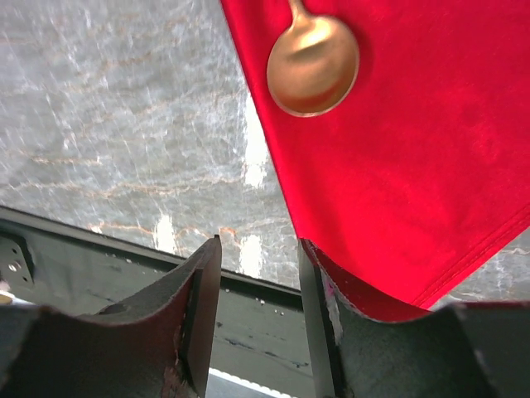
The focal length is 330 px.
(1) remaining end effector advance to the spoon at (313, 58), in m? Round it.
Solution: approximately 0.08 m
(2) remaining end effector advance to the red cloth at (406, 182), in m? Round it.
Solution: approximately 0.05 m
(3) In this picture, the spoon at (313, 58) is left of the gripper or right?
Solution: right
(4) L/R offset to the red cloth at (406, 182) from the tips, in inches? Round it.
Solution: right: 3 in
